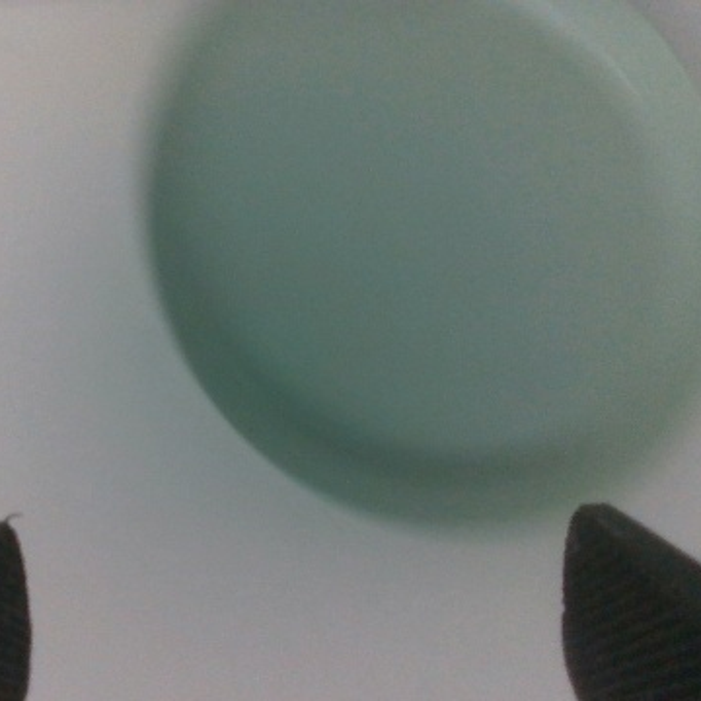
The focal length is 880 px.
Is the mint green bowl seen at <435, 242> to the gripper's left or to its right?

right

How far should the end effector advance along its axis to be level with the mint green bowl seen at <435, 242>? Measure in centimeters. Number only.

18.1

